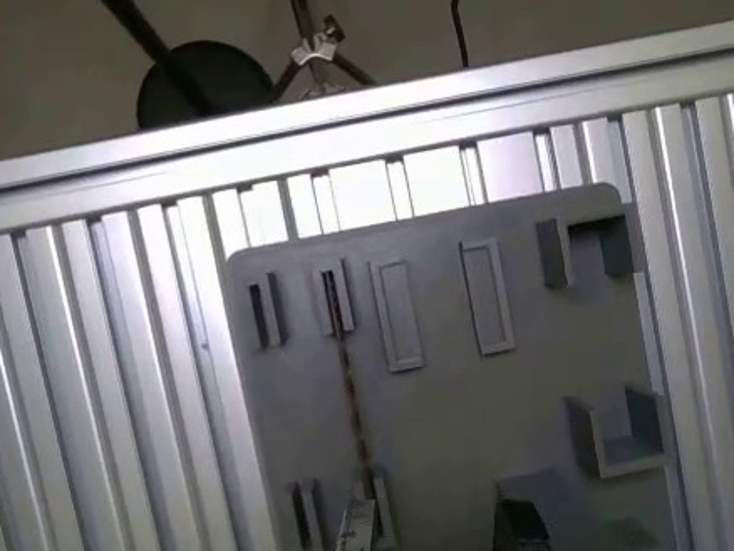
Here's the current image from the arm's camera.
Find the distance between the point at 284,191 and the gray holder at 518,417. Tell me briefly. 17.0 cm or so.
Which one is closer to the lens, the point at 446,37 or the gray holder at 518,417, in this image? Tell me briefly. It's the gray holder at 518,417.
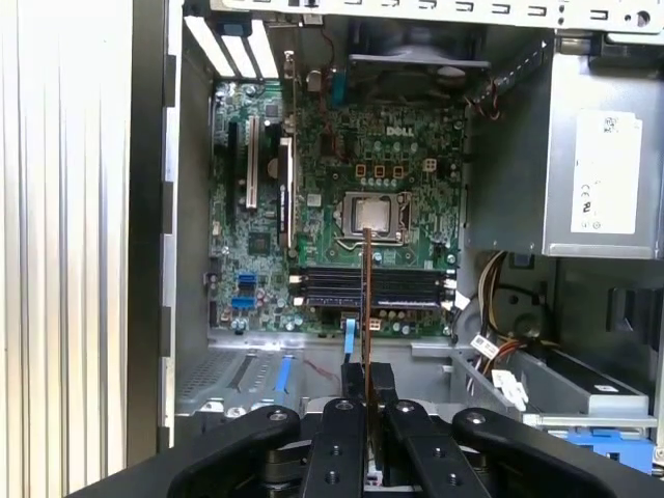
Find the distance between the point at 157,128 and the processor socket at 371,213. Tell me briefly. 21.5 cm or so.
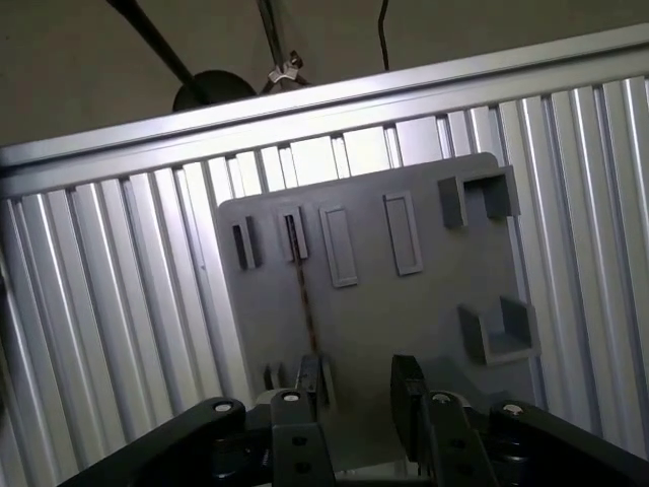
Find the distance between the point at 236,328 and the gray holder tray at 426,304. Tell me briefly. 14.2 cm or so.
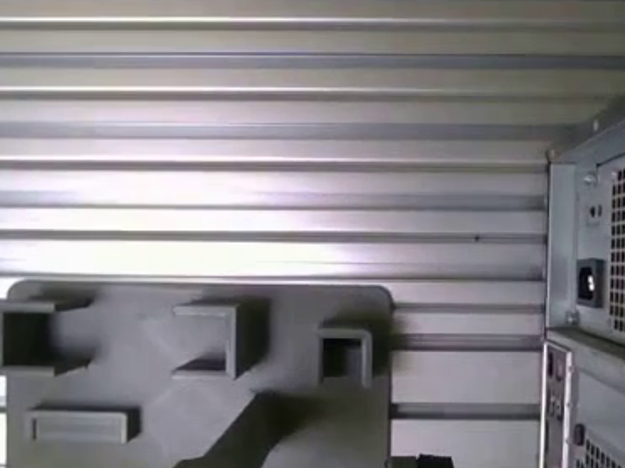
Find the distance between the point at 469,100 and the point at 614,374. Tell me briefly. 17.9 cm or so.
